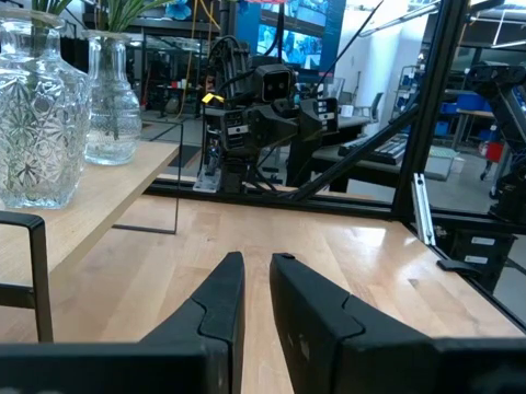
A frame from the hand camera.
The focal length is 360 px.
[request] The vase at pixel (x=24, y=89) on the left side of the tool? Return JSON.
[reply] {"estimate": true}
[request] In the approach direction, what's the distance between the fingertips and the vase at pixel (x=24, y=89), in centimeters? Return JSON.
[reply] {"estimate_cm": 12.5}
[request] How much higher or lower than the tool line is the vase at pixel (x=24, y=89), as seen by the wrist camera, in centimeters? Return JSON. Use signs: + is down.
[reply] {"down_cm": -4.6}
